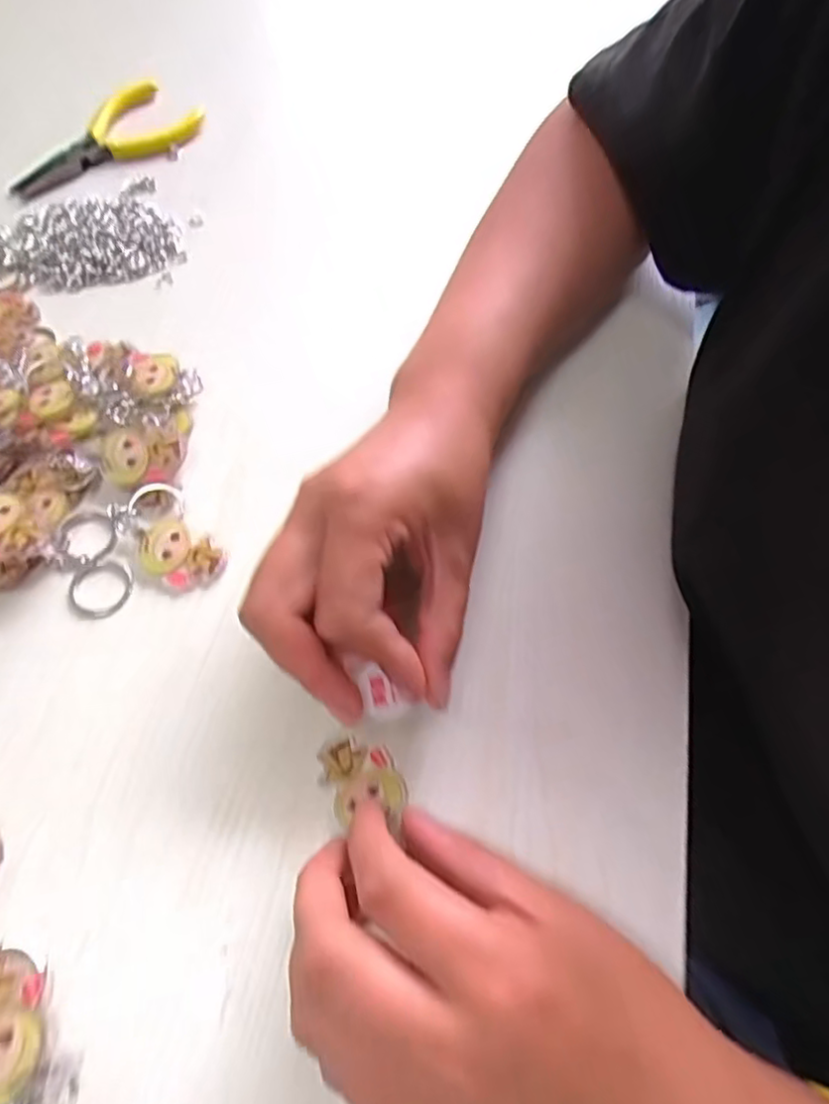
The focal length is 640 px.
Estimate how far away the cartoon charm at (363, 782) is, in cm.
24.6
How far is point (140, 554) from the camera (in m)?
0.280
